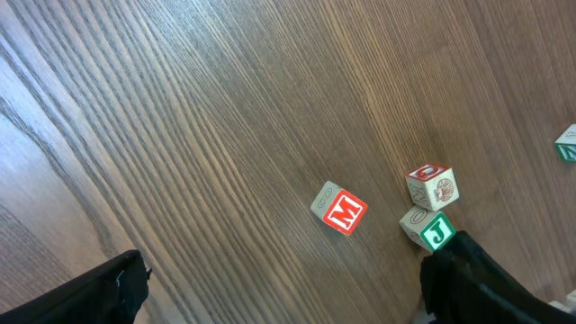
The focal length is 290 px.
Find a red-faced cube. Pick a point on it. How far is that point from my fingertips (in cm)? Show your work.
Where the fingertips would meet: pixel (286, 265), depth ≈ 9.5 cm
Red-faced cube: pixel (338, 208), depth ≈ 23.3 cm
Ahead = object depth − fingertip depth = 23.3 − 9.5 = 13.8 cm
Right of the fingertips ≈ 4.0 cm
Down from the fingertips ≈ 0.3 cm
Straight-line distance = √(ahead² + right² + down²) = √(13.8² + 4.0² + 0.3²) = 14.4 cm
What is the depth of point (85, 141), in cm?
21.0
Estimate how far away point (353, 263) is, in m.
0.28
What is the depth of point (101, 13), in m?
0.20
